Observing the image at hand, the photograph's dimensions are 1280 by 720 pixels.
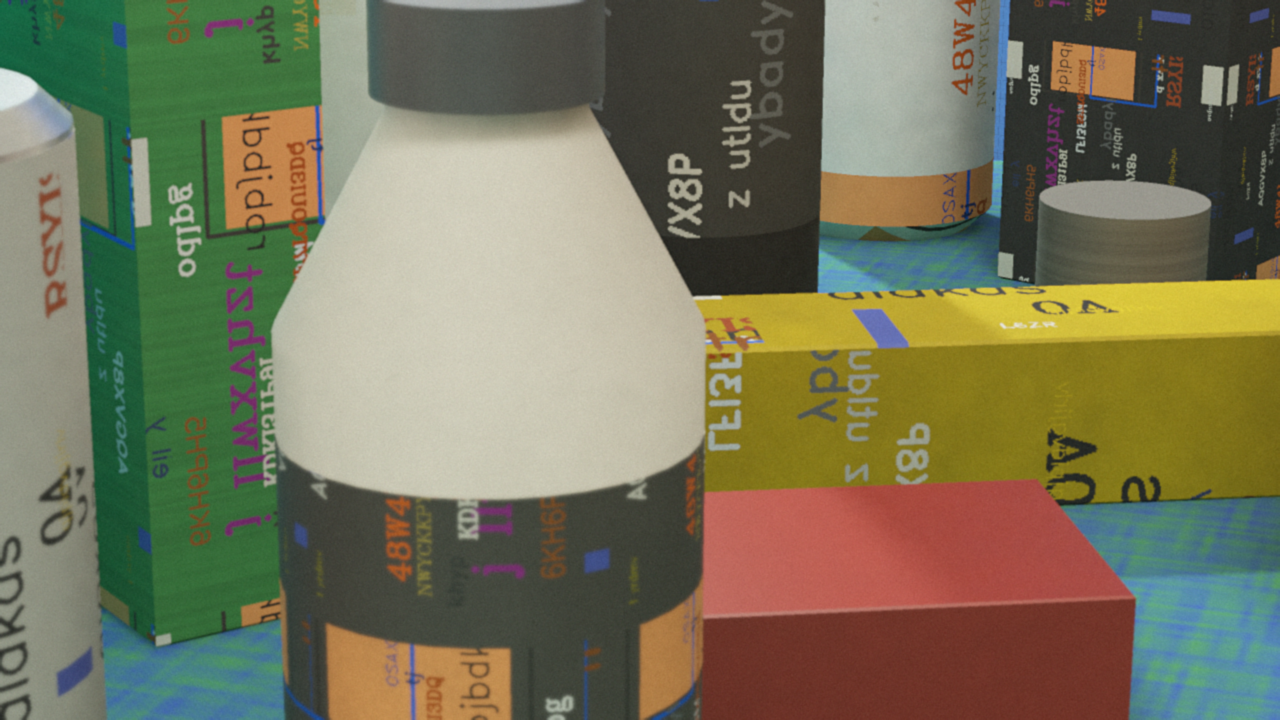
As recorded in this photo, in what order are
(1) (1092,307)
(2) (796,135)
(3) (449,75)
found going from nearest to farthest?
(3) (449,75) → (1) (1092,307) → (2) (796,135)

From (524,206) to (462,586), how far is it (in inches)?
1.86

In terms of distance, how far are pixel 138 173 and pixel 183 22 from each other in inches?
1.09

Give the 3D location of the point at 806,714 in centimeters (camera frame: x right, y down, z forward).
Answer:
(2.7, 5.8, 44.8)

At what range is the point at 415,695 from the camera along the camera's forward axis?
342 mm

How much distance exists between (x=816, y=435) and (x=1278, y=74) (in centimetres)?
23.0

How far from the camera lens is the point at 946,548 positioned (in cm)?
47.1

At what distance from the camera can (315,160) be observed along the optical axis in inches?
19.75

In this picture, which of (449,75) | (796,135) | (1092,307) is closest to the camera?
(449,75)

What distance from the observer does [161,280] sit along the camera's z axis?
1.606ft

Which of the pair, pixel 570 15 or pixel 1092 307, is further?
pixel 1092 307

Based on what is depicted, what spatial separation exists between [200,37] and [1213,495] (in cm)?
24.3

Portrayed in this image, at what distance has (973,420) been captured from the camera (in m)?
0.58

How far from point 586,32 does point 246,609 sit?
210 mm

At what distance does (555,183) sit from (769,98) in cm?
31.0

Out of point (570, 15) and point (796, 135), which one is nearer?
point (570, 15)

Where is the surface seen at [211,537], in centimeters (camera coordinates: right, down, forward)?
(-7.9, 3.3, 50.8)

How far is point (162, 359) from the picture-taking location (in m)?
0.49

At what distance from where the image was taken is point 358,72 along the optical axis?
56.9cm

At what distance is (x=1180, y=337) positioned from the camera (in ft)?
1.90

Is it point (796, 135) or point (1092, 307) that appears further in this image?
point (796, 135)

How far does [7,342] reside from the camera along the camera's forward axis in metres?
0.32

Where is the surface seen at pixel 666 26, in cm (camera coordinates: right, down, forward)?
(0.6, -7.7, 63.3)
